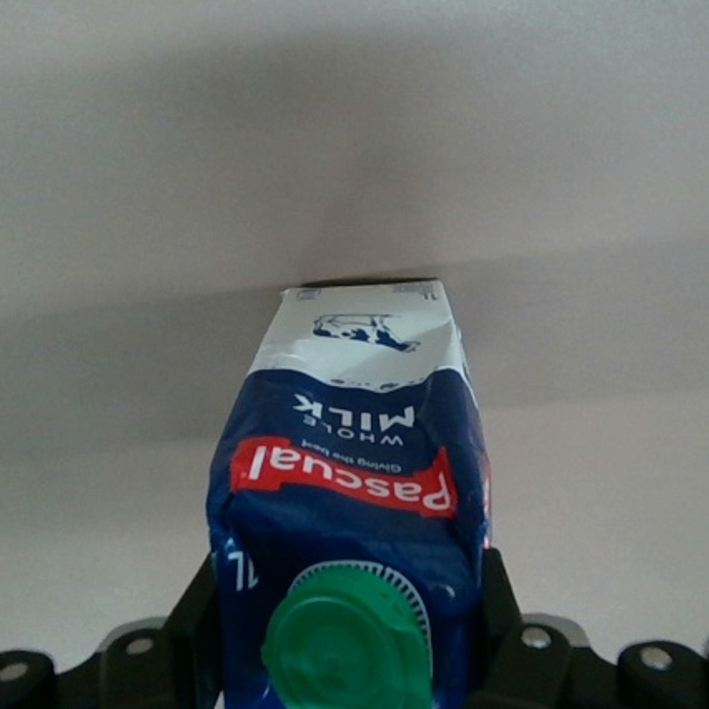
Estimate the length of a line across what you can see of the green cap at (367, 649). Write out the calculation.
Actual size ≈ 3.3 cm
Edges: (262, 649), (431, 649)
Size in pixels = 431 - 262 = 169 px
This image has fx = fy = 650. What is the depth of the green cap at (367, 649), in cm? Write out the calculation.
Distance from the camera = focal length * actual size / size in pixels = 650 * 3.3 / 169 = 12.7 cm
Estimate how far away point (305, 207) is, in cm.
28.8
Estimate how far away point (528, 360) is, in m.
0.320
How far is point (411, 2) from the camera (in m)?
0.250
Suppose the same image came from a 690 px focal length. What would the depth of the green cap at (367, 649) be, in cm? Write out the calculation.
Distance from the camera = focal length * actual size / size in pixels = 690 * 3.3 / 169 = 13.5 cm
